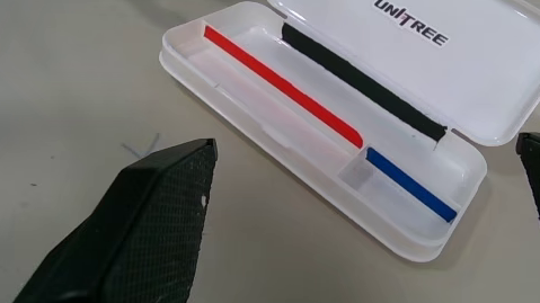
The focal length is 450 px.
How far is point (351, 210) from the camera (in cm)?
21.6
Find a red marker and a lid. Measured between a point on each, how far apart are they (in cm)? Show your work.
Red marker: at (218, 38), depth: about 27.9 cm
Lid: at (466, 52), depth: about 28.3 cm
Difference across the image: about 15.7 cm
Depth difference = 28.3 - 27.9 = 0.4 cm
Straight-line distance = sqrt(difference across the image^2 + depth difference^2) = sqrt(15.7^2 + 0.4^2) = 15.7 cm
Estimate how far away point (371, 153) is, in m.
0.255
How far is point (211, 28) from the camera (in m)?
0.278
